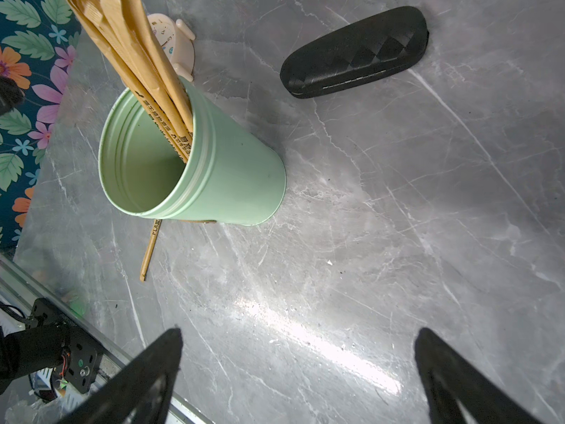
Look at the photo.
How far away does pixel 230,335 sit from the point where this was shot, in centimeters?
31.4 cm
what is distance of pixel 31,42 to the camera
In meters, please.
0.516 m
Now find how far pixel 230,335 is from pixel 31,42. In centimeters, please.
70.2 cm
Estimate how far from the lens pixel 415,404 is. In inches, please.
9.0 in
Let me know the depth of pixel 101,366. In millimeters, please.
397 mm
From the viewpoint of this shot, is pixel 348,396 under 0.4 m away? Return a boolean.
true
